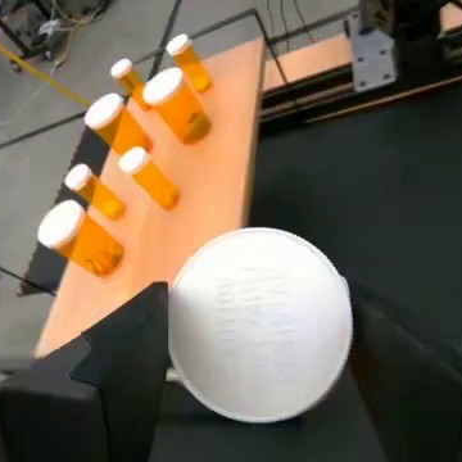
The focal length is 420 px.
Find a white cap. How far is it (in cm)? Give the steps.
Pixel: (62, 222)
Endpoints: (46, 245), (75, 201)
Span in the image = √((75 - 46)² + (245 - 201)²) = 53 px
Actual span ≈ 4.5 cm
Distance = focal length × actual span / span in the image = 420 × 4.5 / 53 = 35.7 cm
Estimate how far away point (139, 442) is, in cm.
7.9
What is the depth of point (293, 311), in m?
0.093
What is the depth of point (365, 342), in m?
0.091
